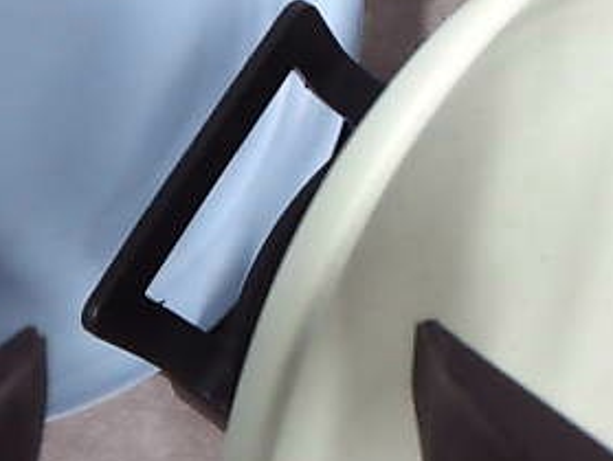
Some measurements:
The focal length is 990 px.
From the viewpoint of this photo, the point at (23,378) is 4.3 inches away.
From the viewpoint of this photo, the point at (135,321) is 10.5 inches away.
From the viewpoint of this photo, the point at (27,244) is 10.9 inches away.
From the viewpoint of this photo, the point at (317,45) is 10.8 inches away.
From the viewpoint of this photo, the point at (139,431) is 12.7 inches away.
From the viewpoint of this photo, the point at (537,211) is 7.1 inches away.
